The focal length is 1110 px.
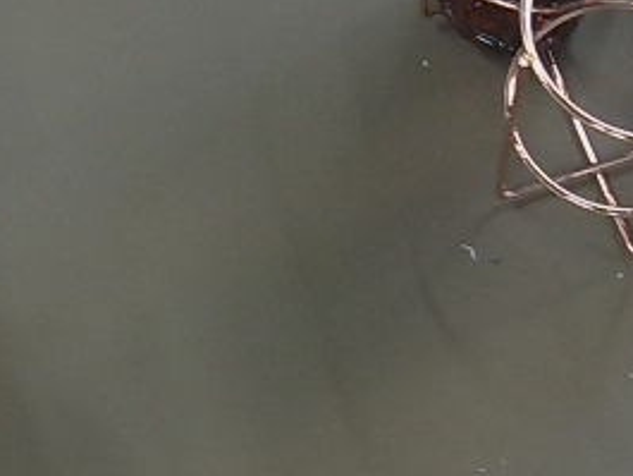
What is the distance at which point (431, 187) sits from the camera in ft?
1.474

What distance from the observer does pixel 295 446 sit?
41.6 centimetres

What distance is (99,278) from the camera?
44.5 cm

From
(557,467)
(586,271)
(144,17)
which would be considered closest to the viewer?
(557,467)

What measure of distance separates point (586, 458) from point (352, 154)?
15.3cm

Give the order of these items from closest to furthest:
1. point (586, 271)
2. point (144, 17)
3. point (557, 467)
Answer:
point (557, 467) → point (586, 271) → point (144, 17)

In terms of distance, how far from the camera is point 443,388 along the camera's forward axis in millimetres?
420

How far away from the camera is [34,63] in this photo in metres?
0.480

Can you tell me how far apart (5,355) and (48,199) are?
0.209 feet

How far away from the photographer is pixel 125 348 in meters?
0.434

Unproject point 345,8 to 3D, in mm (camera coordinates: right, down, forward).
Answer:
(13, -97, 481)

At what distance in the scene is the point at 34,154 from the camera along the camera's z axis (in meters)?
0.465

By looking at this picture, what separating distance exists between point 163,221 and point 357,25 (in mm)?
116

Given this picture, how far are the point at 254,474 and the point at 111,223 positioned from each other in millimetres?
115

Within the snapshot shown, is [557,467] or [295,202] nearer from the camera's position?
[557,467]

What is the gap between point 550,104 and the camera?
458mm

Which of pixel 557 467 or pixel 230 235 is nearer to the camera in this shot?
pixel 557 467

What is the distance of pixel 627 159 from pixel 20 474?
0.862ft

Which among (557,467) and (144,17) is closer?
(557,467)

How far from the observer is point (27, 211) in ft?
1.498

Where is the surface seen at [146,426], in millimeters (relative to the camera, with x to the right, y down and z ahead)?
(-62, 70, 423)

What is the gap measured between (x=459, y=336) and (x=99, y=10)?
20.5 centimetres

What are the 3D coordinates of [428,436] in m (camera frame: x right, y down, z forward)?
(0.042, 0.075, 0.414)
